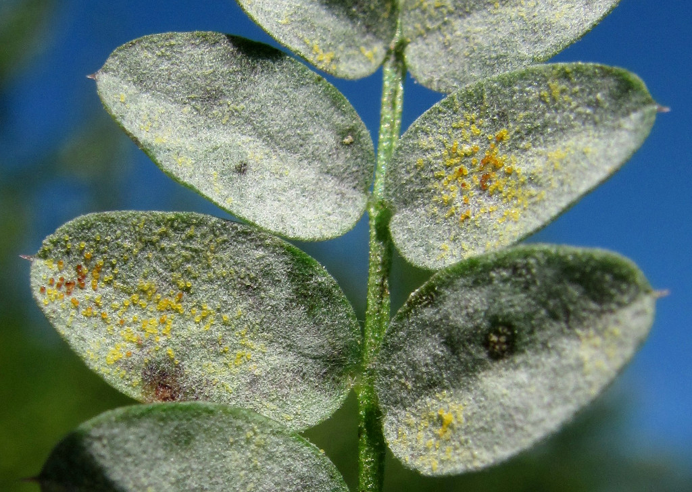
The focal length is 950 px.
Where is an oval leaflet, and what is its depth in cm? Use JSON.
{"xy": [200, 312], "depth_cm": 4.0}
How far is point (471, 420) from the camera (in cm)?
3.7
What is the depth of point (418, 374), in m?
0.04
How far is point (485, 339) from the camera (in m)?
0.04
